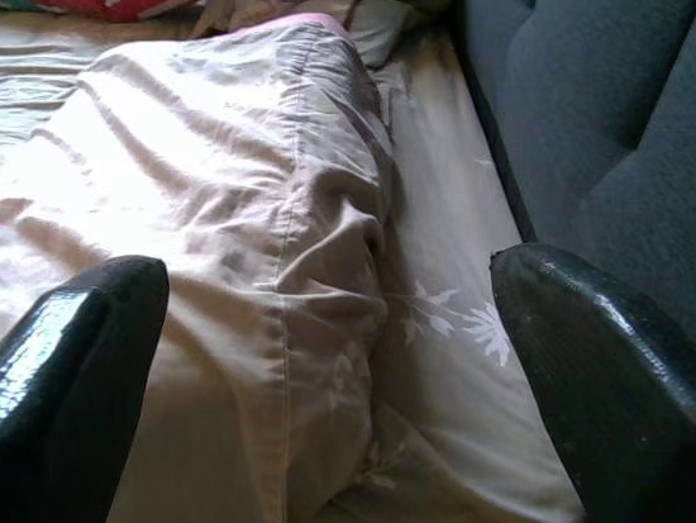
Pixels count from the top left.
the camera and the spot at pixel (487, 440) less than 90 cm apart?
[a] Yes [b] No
[a]
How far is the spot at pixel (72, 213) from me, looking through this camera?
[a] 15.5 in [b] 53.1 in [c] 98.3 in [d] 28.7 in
[a]
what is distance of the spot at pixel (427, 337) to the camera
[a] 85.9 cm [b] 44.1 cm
[b]
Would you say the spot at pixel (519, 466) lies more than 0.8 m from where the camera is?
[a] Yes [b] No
[b]
